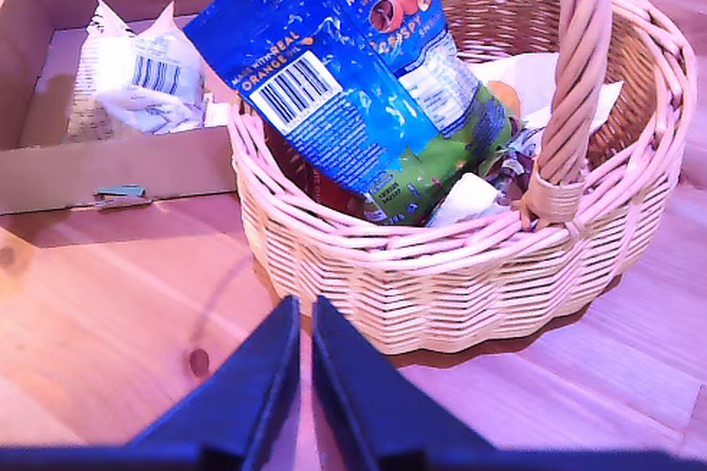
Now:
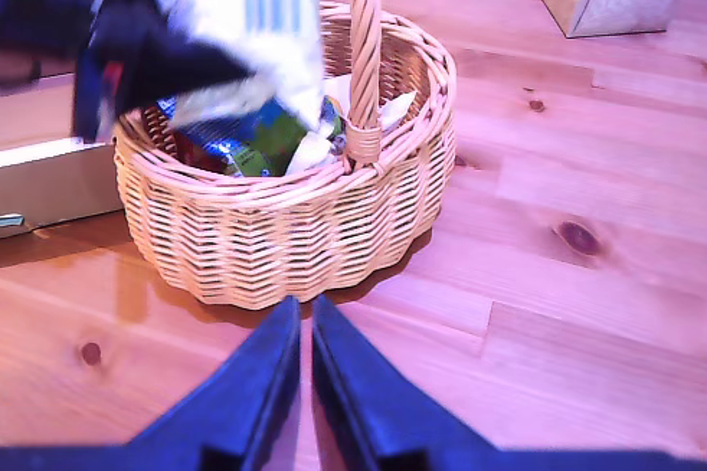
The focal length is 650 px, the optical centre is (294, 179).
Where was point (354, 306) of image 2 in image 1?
[511, 358]
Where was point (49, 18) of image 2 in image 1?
moved
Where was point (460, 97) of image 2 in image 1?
[683, 82]
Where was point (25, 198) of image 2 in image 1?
[146, 169]
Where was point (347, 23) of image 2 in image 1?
out of view
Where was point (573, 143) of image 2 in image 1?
out of view
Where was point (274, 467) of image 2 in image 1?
on the gripper
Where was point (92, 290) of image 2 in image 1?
[207, 284]
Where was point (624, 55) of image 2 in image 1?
out of view
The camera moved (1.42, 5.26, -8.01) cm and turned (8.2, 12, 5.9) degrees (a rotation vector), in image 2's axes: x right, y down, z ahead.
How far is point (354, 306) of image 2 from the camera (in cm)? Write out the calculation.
In image 1: (511, 358)
Lens distortion: small
With the camera's turn undone = (511, 358) rotated by (-8.2, -12, -5.9) degrees = (396, 434)
Parallax in y = 434 - 306 = 128 px
Pixels from centre = 434 - 179 = 255 px
Depth = (focal length * move down - pixels from centre * move ahead) / parallax = (650 * 5.26 - 255 * (-8.01)) / 128 = (3419 - (-2042.55)) / 128 = 5461.55 / 128 = 42.7 cm
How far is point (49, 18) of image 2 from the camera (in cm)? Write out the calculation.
In image 1: it moved, so can't triangulate
Depth ~ 30.3 cm
